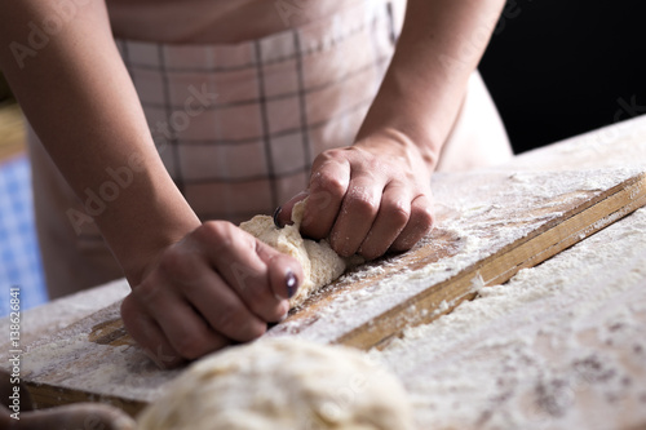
Prompt: What depth does the camera see the lump of dough located at 300,251 at, in mm? Format: JSON
Response: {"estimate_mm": 604}

